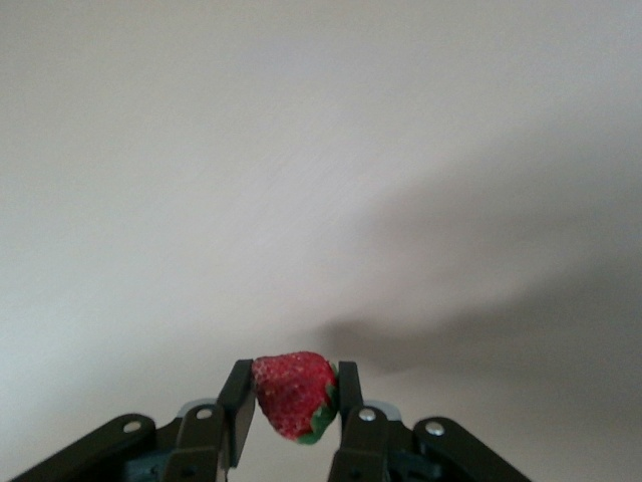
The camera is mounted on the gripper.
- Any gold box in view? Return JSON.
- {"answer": false}
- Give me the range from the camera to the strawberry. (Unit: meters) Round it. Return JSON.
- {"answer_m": 0.13}
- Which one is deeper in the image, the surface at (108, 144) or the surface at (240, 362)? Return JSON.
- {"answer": "surface at (108, 144)"}
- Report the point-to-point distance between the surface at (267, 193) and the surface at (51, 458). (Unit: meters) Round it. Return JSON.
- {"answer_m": 0.13}
